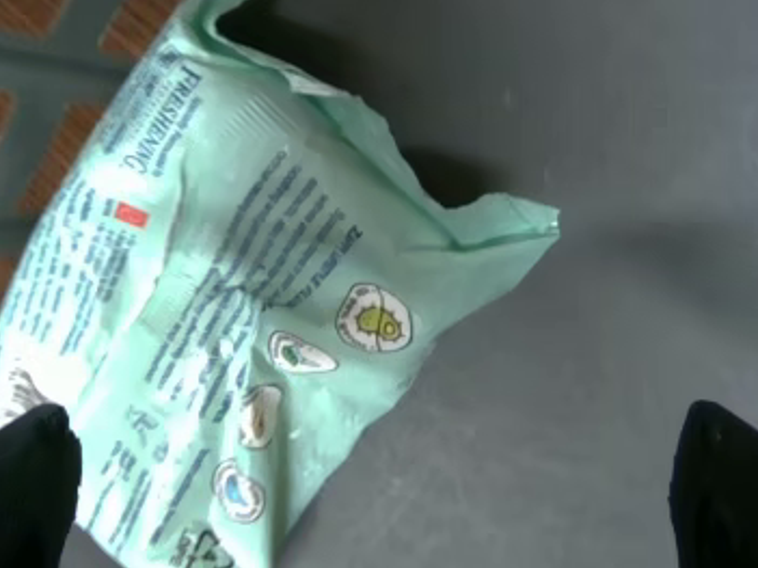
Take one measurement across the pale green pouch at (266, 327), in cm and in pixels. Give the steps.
True span ≈ 7.1 cm
Edges: (73, 169), (375, 417)
Apparent span = √((375 − 73)² + (417 − 169)²) = 391 px
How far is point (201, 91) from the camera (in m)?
0.11
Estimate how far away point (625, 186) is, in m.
0.12
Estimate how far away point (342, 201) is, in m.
0.11
